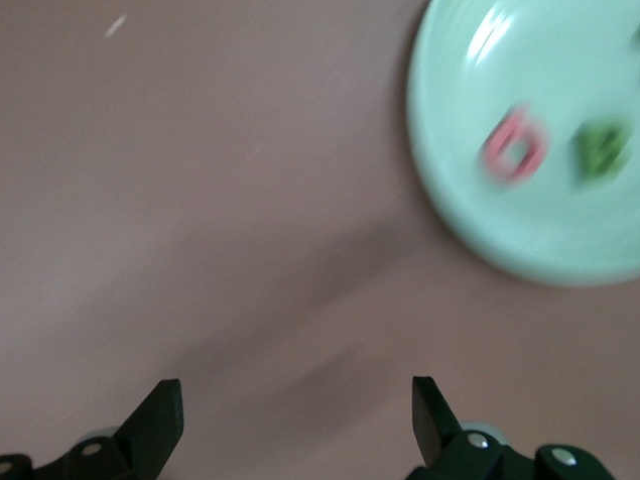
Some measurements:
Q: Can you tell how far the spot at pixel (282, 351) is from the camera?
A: Somewhere near 0.242 m.
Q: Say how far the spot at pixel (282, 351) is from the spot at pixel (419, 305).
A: I'd say 0.089 m.
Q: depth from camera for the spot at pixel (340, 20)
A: It's about 0.211 m away.
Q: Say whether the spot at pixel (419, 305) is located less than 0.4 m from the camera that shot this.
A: yep
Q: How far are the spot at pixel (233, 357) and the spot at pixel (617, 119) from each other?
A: The distance is about 0.265 m.
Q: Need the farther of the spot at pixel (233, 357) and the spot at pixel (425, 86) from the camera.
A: The spot at pixel (233, 357).
